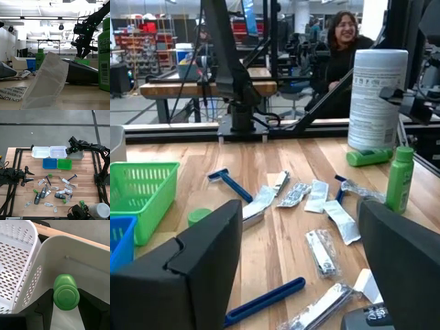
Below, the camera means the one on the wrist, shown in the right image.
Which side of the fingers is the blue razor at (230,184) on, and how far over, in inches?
3.6 inches left, more or less.

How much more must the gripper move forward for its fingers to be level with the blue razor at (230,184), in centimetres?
37.0 centimetres forward.

